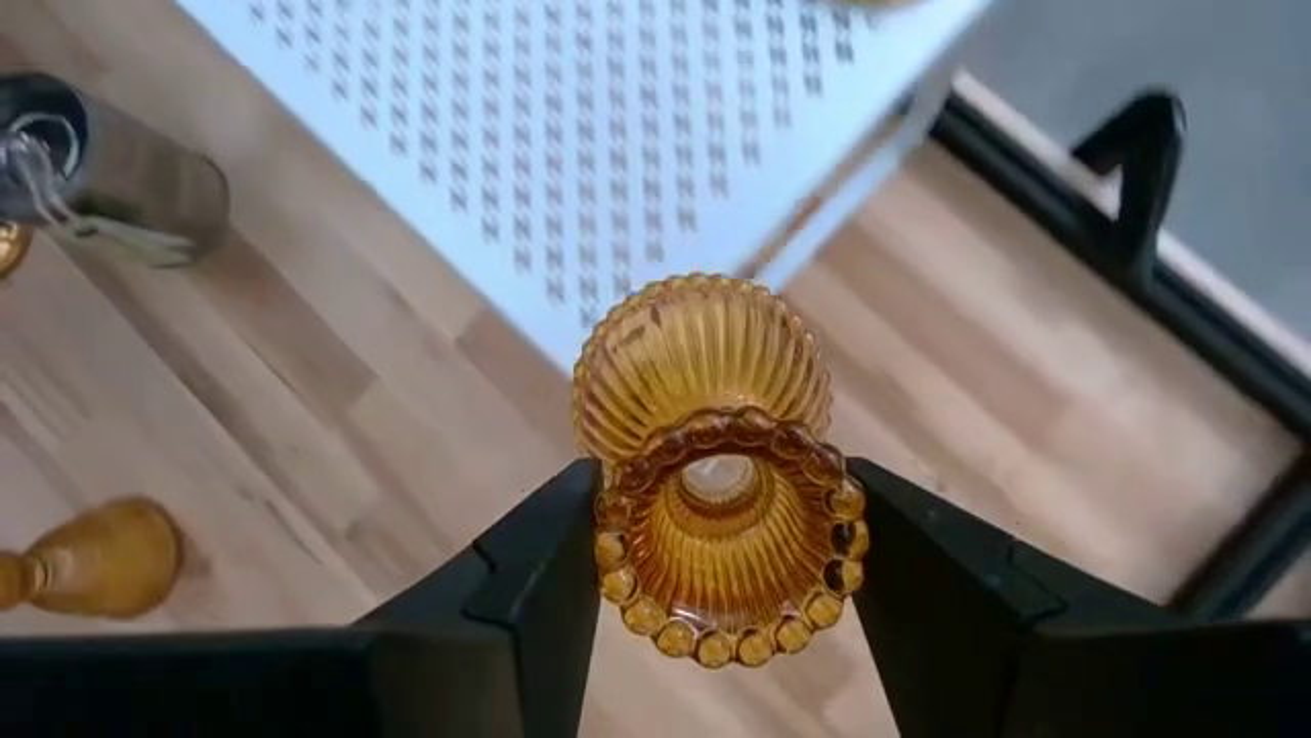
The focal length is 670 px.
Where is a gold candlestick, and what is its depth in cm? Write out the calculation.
Location: (97, 570)
Endpoints: (91, 511), (91, 616)
Size in pixels = 616 - 511 = 105 px
True size ~ 5.7 cm
Depth = focal length * true size / size in pixels = 670 * 5.7 / 105 = 36.4 cm
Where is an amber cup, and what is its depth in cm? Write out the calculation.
Location: (730, 501)
Endpoints: (689, 277), (752, 664)
Size in pixels = sqrt((752 - 689)**2 + (664 - 277)**2) = 392 px
True size ~ 5.7 cm
Depth = focal length * true size / size in pixels = 670 * 5.7 / 392 = 9.7 cm
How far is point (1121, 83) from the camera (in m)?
1.20
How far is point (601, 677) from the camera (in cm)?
37.8
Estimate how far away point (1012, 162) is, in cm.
36.0
